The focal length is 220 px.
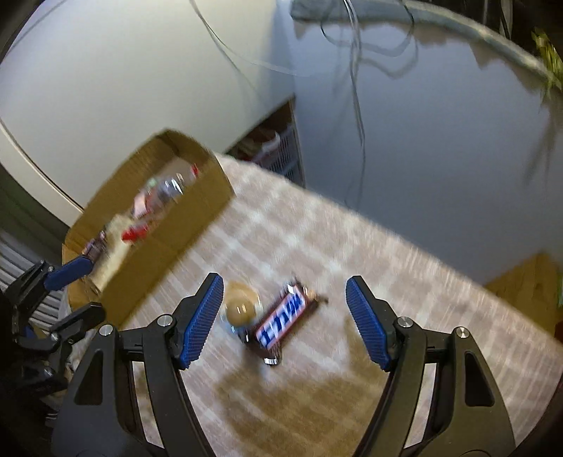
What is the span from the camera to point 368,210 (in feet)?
2.705

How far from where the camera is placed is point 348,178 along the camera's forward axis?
0.765 m

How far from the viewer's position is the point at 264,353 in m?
0.157

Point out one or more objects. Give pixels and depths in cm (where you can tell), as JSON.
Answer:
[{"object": "wire basket", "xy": [281, 154]}, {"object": "box", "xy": [169, 246], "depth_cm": 20.7}, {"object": "small round tan tub", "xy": [241, 308], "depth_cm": 17.8}]

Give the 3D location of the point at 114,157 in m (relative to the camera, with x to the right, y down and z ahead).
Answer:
(-0.300, -0.117, 0.290)

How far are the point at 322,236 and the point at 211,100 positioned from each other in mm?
389

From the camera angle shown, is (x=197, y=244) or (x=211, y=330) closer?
(x=211, y=330)

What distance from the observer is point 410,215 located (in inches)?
26.61

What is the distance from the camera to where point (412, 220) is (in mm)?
684

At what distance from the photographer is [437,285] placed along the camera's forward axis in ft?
0.532

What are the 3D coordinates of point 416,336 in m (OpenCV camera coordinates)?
(0.050, 0.043, 0.061)

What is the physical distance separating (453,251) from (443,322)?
2.267 feet

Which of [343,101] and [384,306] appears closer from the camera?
[384,306]

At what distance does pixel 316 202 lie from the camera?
0.233 metres

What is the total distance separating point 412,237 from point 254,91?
0.760 m

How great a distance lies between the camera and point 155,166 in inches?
11.86

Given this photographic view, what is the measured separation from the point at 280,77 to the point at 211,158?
0.469 metres

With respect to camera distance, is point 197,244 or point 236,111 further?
point 236,111
